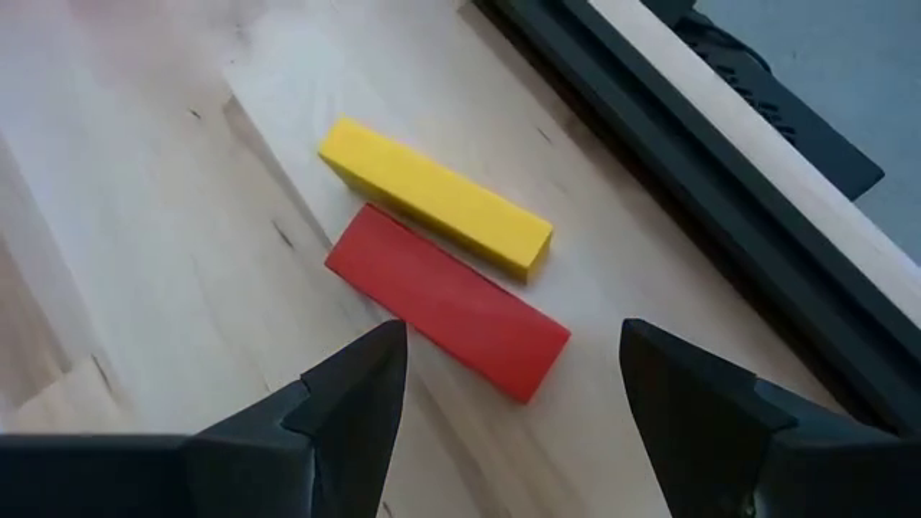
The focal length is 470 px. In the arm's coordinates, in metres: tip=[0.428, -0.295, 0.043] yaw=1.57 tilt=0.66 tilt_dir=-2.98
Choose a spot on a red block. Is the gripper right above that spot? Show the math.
Red block: at (448, 320)
Where the gripper would land: (514, 352)
Offset right in the image ≈ -0.019 m
Offset up in the image ≈ 0.009 m
Image right, in the arm's axes = (cos(yaw), sin(yaw)) = (cos(1.57), sin(1.57)) = (0.001, 1.000)
Image up, in the arm's axes = (-sin(yaw), cos(yaw)) = (-1.000, 0.001)
Move = offset right × image right + offset up × image up = -0.019 × (0.001, 1.000) + 0.009 × (-1.000, 0.001) = (-0.009, -0.019) m
New position = tip + move = (0.428, -0.295) + (-0.009, -0.019) = (0.419, -0.314) m
Length of the move = √((-0.009)² + (-0.019)²) = 0.021 m
Lined up (within 0.02 m)? 0.021 ≥ 0.02, so no
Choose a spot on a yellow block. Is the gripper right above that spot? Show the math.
Yellow block: at (436, 197)
Where the gripper would land: (514, 352)
Offset right in the image ≈ -0.021 m
Offset up in the image ≈ 0.043 m
Image right, in the arm's axes = (cos(yaw), sin(yaw)) = (cos(1.57), sin(1.57)) = (0.001, 1.000)
Image up, in the arm's axes = (-sin(yaw), cos(yaw)) = (-1.000, 0.001)
Move = offset right × image right + offset up × image up = -0.021 × (0.001, 1.000) + 0.043 × (-1.000, 0.001) = (-0.043, -0.021) m
New position = tip + move = (0.428, -0.295) + (-0.043, -0.021) = (0.385, -0.316) m
Length of the move = √((-0.043)² + (-0.021)²) = 0.048 m
Lined up (within 0.02 m)? 0.048 ≥ 0.02, so no
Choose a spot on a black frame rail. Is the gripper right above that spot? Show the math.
Black frame rail: at (677, 158)
Where the gripper would land: (514, 352)
Offset right in the image ≈ 0.050 m
Offset up in the image ≈ 0.056 m
Image right, in the arm's axes = (cos(yaw), sin(yaw)) = (cos(1.57), sin(1.57)) = (0.001, 1.000)
Image up, in the arm's axes = (-sin(yaw), cos(yaw)) = (-1.000, 0.001)
Move = offset right × image right + offset up × image up = 0.050 × (0.001, 1.000) + 0.056 × (-1.000, 0.001) = (-0.056, 0.050) m
New position = tip + move = (0.428, -0.295) + (-0.056, 0.050) = (0.372, -0.245) m
Length of the move = √((-0.056)² + 0.050²) = 0.075 m
Lined up (within 0.02 m)? 0.075 ≥ 0.02, so no
